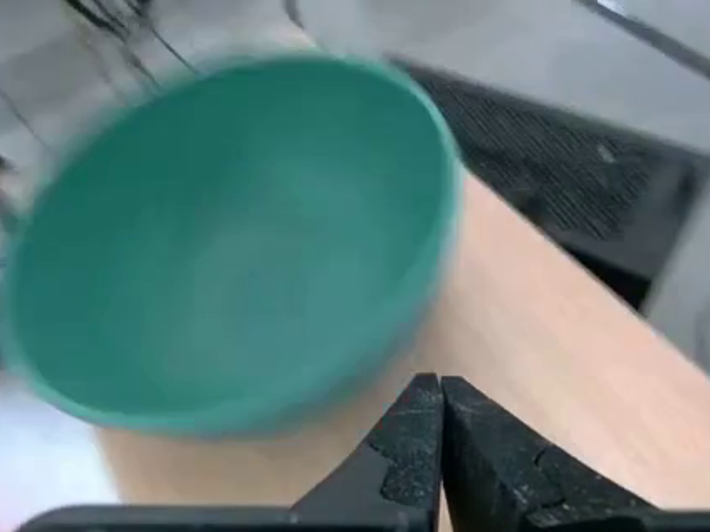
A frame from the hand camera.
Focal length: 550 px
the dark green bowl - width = 14 centimeters
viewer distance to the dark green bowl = 22 centimeters
